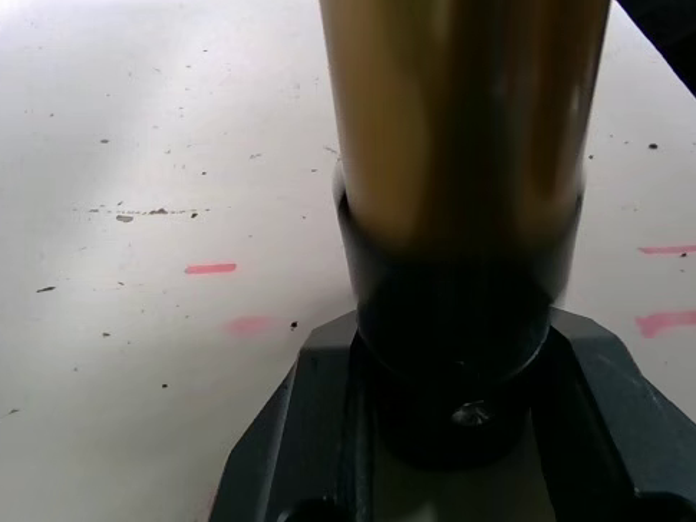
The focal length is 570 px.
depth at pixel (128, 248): 12.8 centimetres
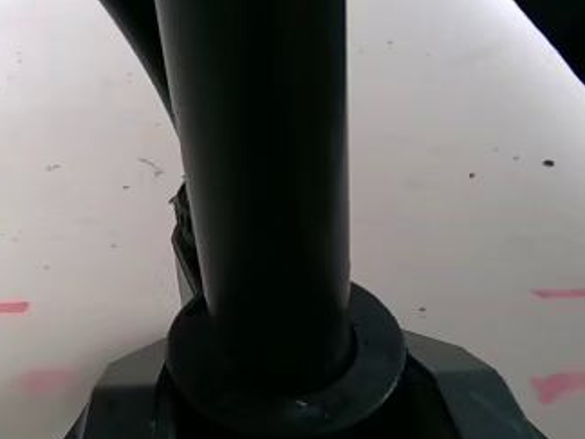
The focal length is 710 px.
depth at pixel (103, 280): 12.4 centimetres
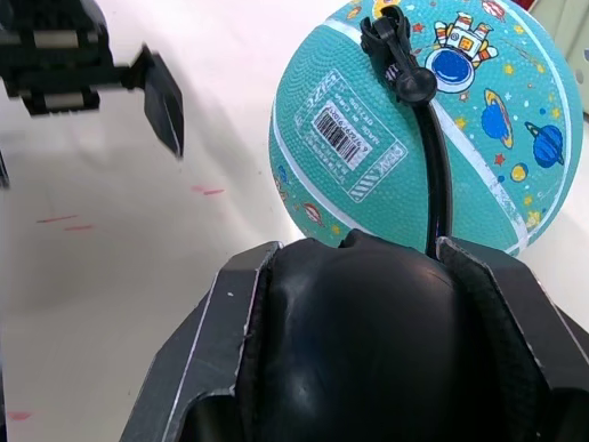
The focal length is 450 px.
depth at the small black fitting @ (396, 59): 17.6 centimetres
